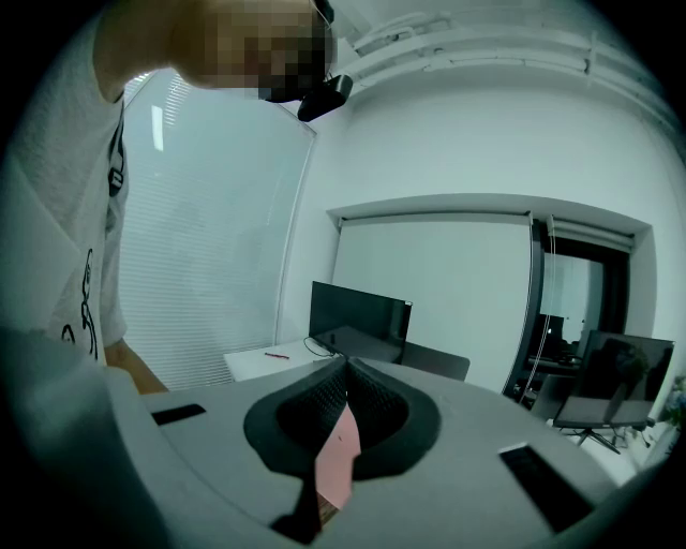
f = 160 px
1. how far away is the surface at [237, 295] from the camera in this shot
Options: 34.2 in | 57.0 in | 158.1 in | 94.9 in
34.2 in
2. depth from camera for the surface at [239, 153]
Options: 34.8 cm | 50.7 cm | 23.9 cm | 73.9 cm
73.9 cm
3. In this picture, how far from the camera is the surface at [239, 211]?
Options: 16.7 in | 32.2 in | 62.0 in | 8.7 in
32.2 in
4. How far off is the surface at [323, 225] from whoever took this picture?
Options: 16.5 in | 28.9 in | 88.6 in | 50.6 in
50.6 in
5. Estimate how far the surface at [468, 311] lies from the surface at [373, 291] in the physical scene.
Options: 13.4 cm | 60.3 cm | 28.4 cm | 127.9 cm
60.3 cm
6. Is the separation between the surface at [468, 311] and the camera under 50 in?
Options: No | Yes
Yes
